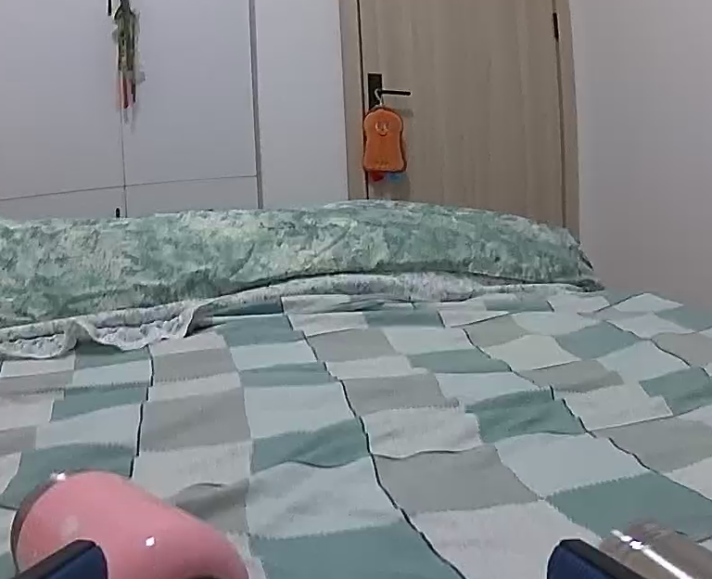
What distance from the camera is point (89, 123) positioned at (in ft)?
6.841

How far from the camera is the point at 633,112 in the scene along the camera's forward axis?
7.605 ft

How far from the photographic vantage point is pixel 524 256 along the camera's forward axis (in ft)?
4.082

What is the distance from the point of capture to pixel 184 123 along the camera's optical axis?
7.144 ft

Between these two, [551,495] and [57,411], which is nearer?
[551,495]

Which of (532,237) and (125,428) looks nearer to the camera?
(125,428)

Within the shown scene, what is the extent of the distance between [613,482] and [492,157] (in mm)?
2182

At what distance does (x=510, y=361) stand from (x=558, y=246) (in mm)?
598

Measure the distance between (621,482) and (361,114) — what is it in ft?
6.678

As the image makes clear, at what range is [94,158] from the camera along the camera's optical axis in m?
2.102

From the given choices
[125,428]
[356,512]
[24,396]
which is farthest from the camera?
[24,396]

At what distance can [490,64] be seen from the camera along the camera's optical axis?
248.1cm

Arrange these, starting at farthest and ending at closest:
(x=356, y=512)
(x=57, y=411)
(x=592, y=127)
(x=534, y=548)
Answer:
(x=592, y=127) → (x=57, y=411) → (x=356, y=512) → (x=534, y=548)

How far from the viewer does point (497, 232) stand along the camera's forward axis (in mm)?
1286

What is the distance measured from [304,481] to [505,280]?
796 millimetres

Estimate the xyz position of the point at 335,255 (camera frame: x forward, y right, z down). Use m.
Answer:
(1.124, -0.034, -0.055)

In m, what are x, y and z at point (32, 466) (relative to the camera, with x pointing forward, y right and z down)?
(0.513, -0.266, 0.140)

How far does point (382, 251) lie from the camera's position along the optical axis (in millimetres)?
1145

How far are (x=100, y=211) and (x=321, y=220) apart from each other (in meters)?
1.212

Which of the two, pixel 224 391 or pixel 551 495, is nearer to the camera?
pixel 551 495

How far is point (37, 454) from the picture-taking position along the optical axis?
541 mm

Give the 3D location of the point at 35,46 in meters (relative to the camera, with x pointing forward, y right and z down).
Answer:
(1.996, -1.024, -0.817)

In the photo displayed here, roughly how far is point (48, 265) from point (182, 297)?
262mm
